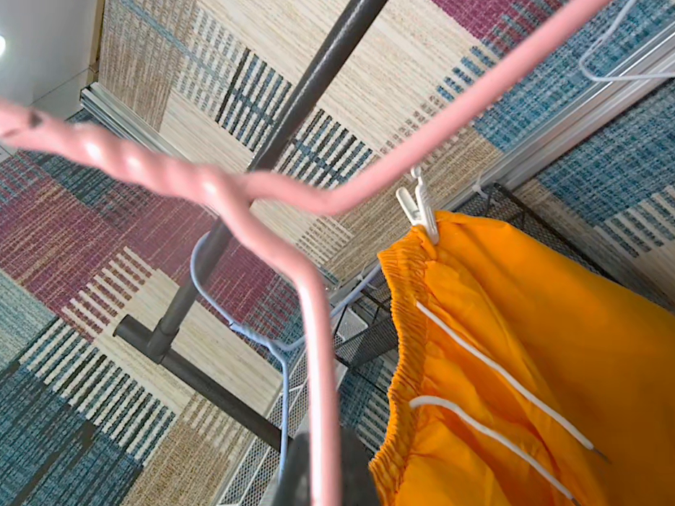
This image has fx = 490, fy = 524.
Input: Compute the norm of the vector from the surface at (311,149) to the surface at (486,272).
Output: 32.3 cm
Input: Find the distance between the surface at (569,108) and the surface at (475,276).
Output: 18.9 cm
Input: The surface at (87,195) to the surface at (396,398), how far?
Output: 61.6 cm
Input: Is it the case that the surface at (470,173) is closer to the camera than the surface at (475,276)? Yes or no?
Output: no
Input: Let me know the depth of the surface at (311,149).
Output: 68.6 cm
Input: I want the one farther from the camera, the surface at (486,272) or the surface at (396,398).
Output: the surface at (486,272)
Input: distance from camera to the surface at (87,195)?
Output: 75.8 cm
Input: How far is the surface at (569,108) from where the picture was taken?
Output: 48.3 cm
